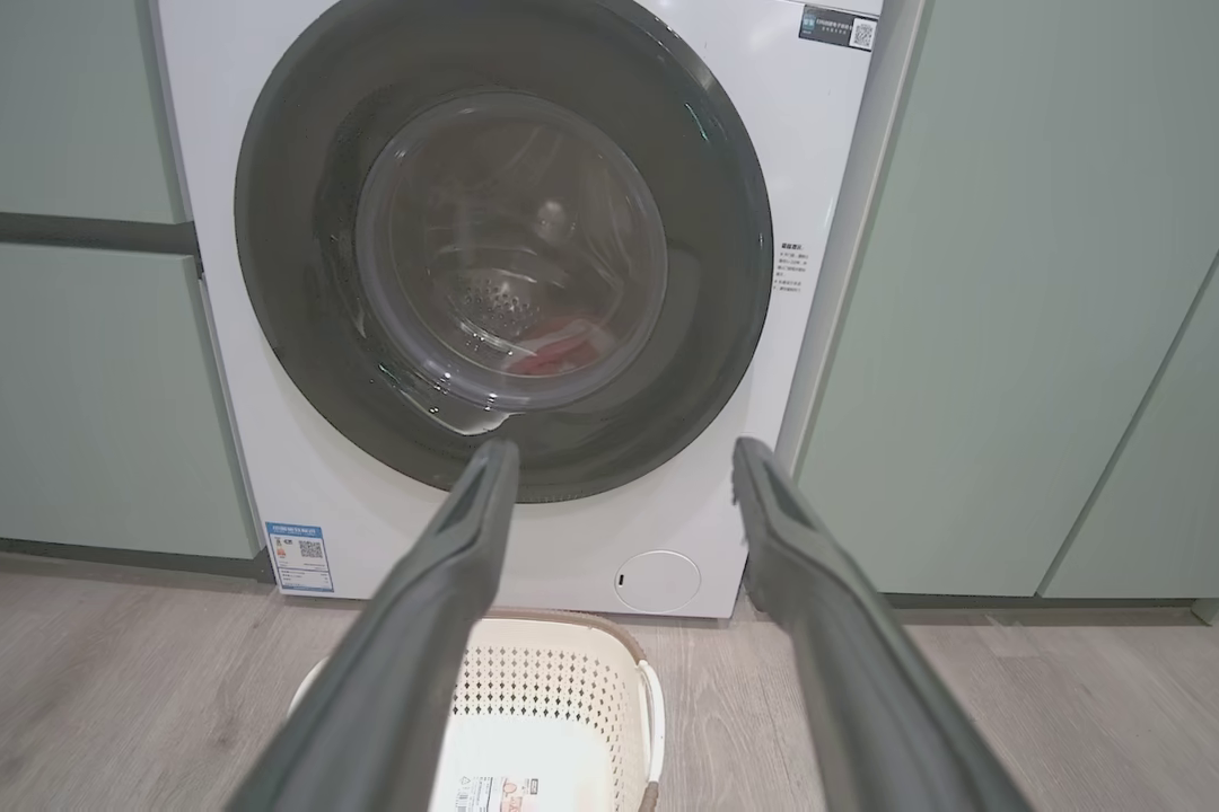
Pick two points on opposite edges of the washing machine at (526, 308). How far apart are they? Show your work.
Physical span ≈ 60.1 cm
Edges: (211, 308), (808, 308)
Span in the image = 808 - 211 = 597 px
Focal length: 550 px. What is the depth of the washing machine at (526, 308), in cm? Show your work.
Depth = focal length · physical span / span in the image = 550 · 60.1 / 597 = 55.4 cm
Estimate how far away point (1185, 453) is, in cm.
69.7
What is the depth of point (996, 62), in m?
0.484
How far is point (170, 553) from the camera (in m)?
0.684
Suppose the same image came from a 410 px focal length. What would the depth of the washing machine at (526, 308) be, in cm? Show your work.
Depth = focal length · physical span / span in the image = 410 · 60.1 / 597 = 41.3 cm
